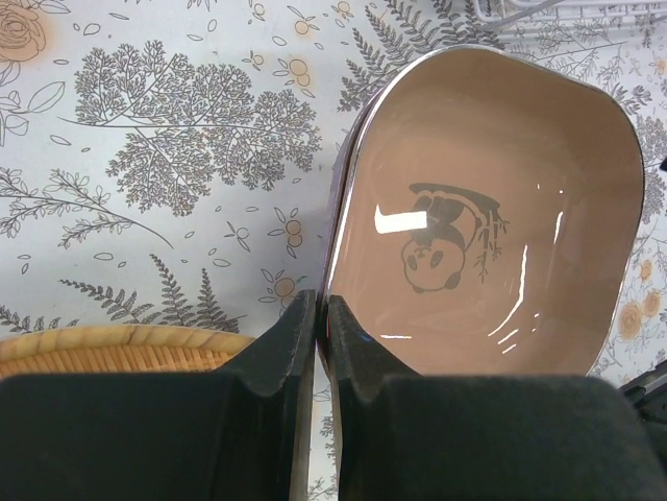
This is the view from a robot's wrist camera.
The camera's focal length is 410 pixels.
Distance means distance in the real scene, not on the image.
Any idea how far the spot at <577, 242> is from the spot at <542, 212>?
Roughly 2.2 cm in a straight line.
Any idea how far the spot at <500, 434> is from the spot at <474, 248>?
Roughly 17.3 cm in a straight line.
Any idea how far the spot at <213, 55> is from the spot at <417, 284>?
Roughly 16.5 cm in a straight line.
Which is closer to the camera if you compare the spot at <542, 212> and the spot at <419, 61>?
Should be the spot at <419, 61>.
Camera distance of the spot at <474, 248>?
The spot at <474, 248> sits about 19.3 cm away.
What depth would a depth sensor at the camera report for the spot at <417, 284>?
That's 18.5 cm.
